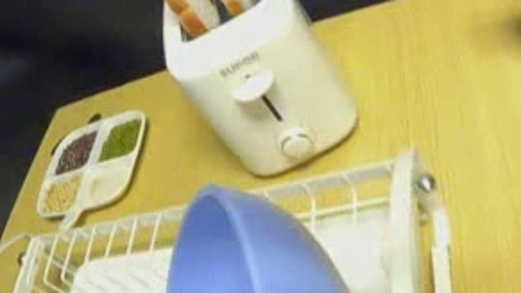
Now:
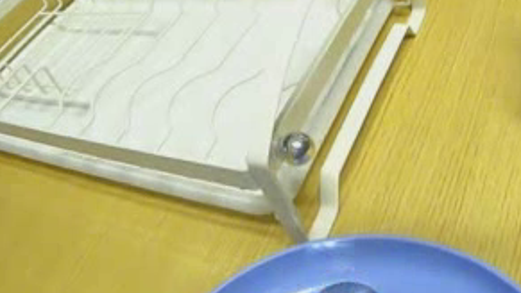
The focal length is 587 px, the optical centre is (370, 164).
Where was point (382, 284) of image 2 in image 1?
out of view
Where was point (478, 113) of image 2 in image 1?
out of view
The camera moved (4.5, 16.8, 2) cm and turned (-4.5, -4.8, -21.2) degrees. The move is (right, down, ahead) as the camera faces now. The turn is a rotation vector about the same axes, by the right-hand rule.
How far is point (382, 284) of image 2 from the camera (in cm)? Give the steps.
Same point in image 1: out of view, so can't triangulate
Depth by eye ≈ 28.8 cm
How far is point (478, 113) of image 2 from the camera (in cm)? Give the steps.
Same point in image 1: out of view, so can't triangulate
Depth by eye ≈ 36.9 cm
